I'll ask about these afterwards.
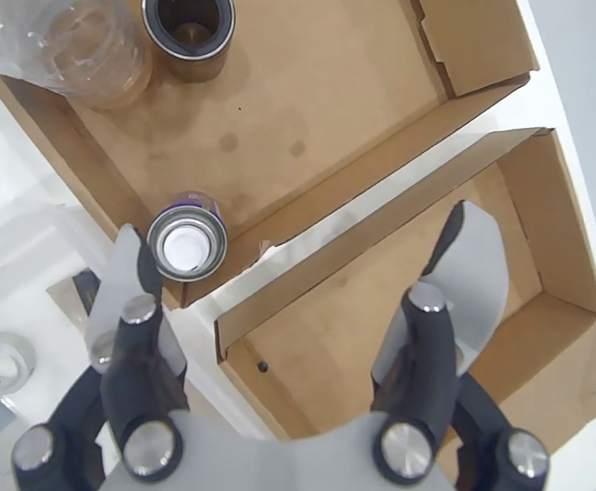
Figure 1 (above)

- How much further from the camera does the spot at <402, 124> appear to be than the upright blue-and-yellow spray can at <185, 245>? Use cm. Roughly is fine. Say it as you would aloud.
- Thirteen centimetres
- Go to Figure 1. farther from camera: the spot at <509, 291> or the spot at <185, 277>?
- The spot at <509, 291>
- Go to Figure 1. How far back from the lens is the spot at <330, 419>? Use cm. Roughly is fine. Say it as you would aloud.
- Thirty-six centimetres
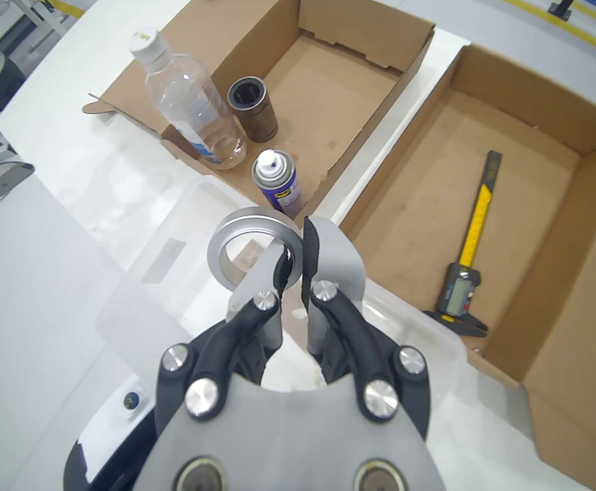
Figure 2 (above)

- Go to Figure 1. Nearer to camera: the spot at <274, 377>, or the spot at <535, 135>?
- The spot at <535, 135>
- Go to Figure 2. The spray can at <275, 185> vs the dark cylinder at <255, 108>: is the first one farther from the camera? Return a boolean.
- False
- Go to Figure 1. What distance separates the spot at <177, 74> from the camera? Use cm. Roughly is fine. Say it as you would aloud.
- Twenty-three centimetres
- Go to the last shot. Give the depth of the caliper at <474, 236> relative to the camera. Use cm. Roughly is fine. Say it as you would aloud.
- Twenty-eight centimetres
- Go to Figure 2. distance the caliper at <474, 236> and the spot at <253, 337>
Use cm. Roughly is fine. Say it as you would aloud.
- Thirty centimetres
